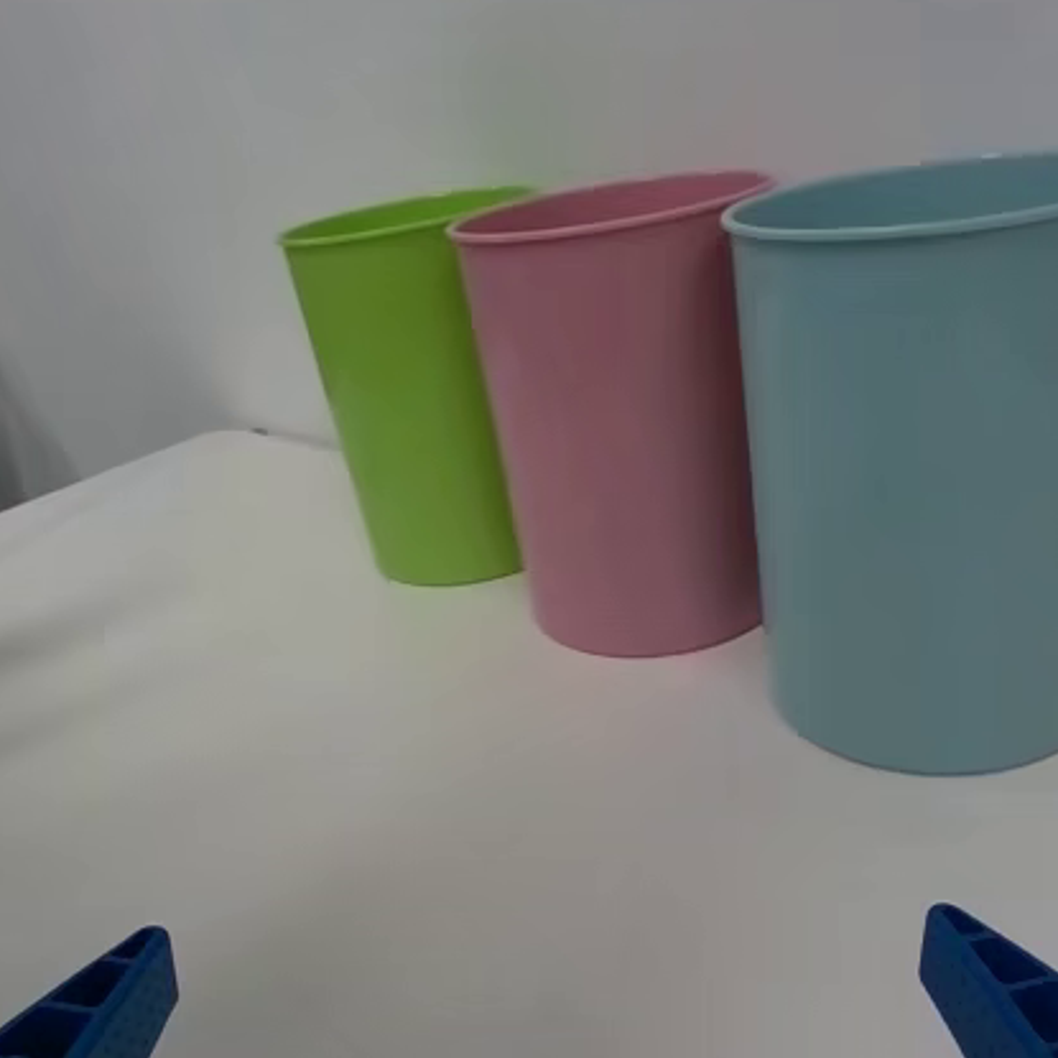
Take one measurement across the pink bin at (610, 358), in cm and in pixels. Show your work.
Real span ≈ 26.6 cm
Edge pixels: (606, 184), (684, 649)
Span in pixels = √((684 - 606)² + (649 - 184)²) = 471 px
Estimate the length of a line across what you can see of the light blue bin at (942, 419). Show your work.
Real span ≈ 26.2 cm
Edge pixels: (942, 165), (1003, 766)
Span in pixels = √((1003 - 942)² + (766 - 165)²) = 604 px
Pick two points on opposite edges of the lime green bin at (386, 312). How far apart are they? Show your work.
Real span ≈ 26.5 cm
Edge pixels: (403, 199), (438, 585)
Span in pixels = √((438 - 403)² + (585 - 199)²) = 388 px
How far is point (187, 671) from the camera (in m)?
0.622
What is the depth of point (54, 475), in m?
1.594
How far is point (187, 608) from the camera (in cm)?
70.4
